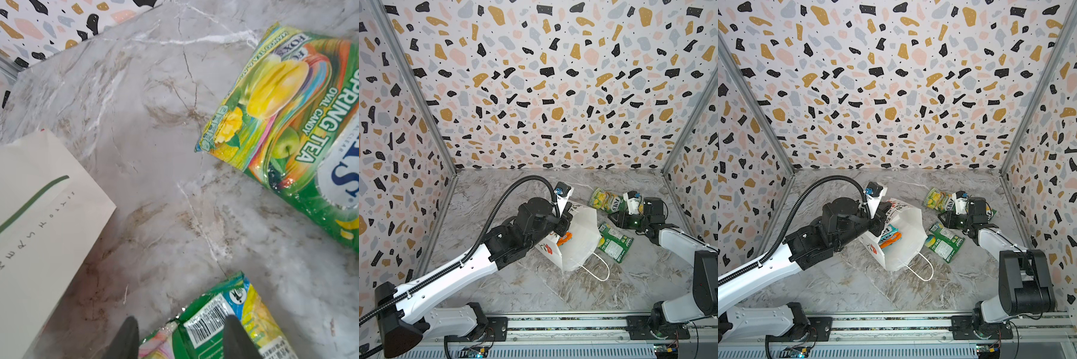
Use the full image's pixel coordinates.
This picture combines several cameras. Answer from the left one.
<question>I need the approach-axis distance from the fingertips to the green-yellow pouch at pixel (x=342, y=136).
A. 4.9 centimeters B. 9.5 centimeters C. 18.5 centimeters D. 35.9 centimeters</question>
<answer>B.</answer>
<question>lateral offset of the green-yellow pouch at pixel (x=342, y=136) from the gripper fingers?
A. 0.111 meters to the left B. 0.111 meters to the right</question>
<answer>B.</answer>
